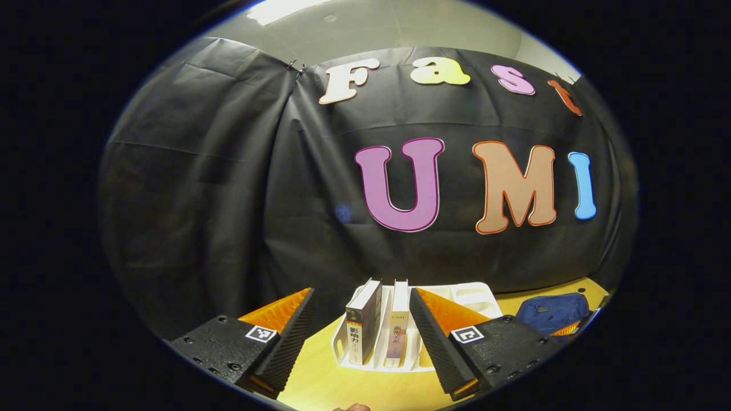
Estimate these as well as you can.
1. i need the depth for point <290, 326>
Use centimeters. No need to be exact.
Estimated at 8 centimeters.
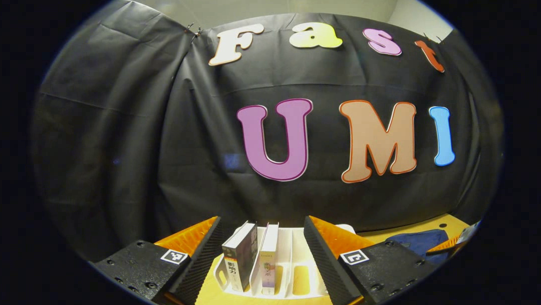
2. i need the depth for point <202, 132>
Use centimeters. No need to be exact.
Estimated at 73 centimeters.
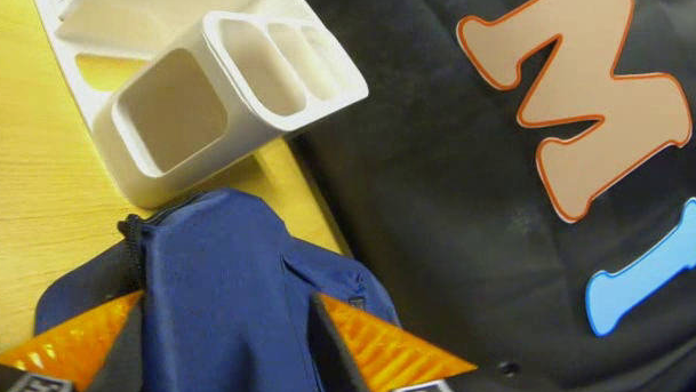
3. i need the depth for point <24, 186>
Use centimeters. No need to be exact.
Estimated at 16 centimeters.
